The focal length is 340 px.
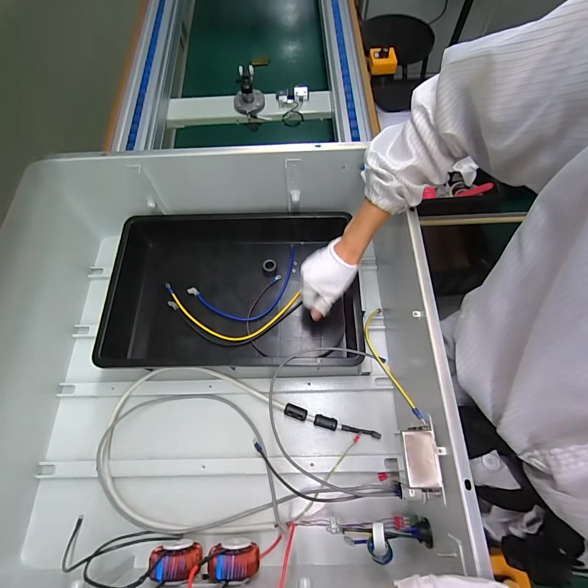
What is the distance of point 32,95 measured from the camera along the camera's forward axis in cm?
175.2

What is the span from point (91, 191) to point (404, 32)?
1.501 meters

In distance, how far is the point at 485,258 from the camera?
3.703 feet

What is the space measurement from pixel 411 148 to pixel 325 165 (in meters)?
0.181

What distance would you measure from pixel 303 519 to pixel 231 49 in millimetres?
2053

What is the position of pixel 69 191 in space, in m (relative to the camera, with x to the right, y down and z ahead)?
(-0.402, -0.183, 0.603)

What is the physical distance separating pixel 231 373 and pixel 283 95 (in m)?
0.954

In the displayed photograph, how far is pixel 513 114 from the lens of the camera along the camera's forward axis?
300 mm

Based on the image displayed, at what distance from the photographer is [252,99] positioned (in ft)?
3.627

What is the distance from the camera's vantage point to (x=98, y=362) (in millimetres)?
537

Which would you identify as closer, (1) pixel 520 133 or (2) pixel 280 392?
(1) pixel 520 133

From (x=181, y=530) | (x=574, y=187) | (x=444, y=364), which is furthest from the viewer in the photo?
(x=181, y=530)

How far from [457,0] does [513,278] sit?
5.928ft

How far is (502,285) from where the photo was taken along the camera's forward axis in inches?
12.92

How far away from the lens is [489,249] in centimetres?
111.4

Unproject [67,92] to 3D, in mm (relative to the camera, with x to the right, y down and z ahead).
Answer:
(-1241, -1105, 1844)

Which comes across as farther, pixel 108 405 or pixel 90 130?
pixel 90 130

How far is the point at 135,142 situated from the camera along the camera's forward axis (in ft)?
7.188

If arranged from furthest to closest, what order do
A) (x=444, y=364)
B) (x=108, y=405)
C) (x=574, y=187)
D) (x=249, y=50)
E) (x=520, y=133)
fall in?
(x=249, y=50) > (x=108, y=405) > (x=444, y=364) > (x=520, y=133) > (x=574, y=187)

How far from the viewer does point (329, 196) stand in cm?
63.6

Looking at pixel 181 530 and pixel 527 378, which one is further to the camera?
pixel 181 530

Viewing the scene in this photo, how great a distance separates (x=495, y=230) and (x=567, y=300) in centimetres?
95.6

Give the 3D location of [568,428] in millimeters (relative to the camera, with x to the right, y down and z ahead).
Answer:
(243, 119, 299)
